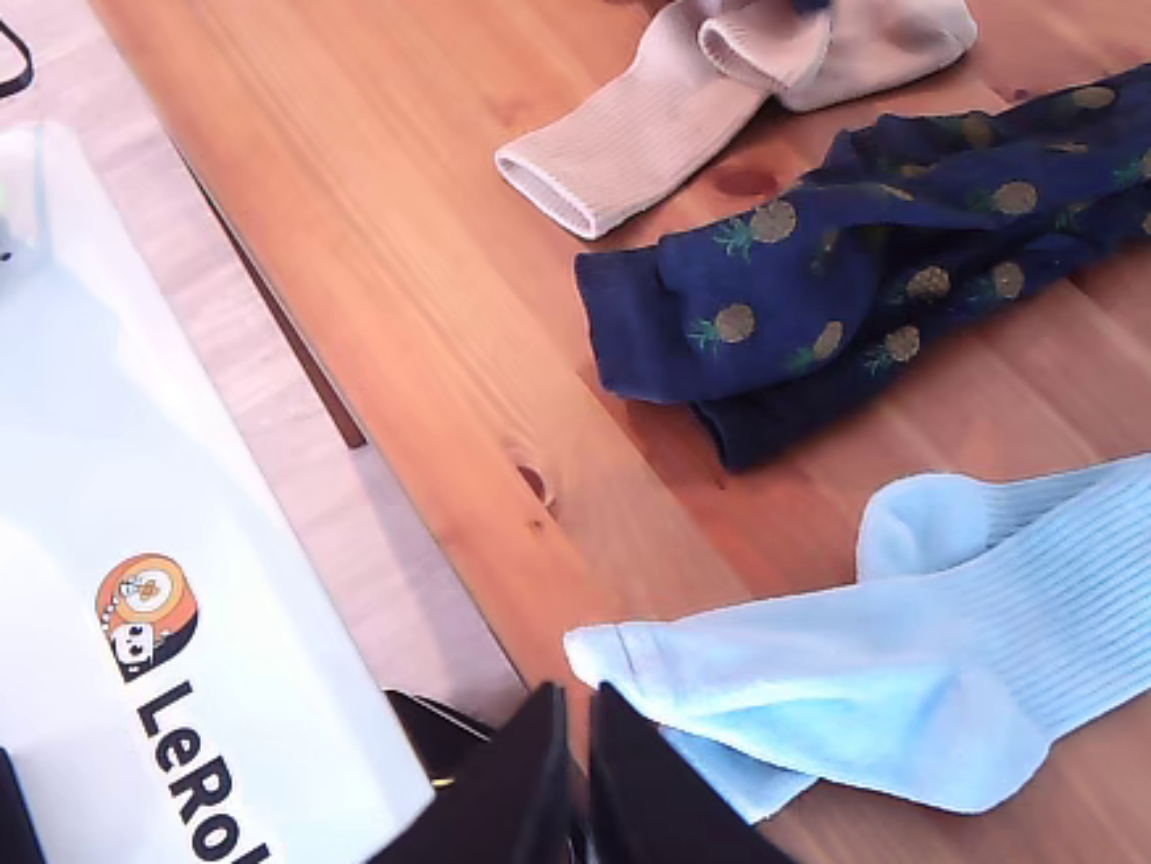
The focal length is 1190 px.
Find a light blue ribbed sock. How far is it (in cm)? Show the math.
Location: (928, 688)
Edges: (880, 506), (1010, 791)
Size in pixels = sqrt((1010 - 880)^2 + (791 - 506)^2) = 313 px
Physical size: about 10.1 cm
Depth = focal length * physical size / size in pixels = 1190 * 10.1 / 313 = 38.4 cm
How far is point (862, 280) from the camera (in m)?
0.45
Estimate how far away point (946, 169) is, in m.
0.47
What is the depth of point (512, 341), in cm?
50.6
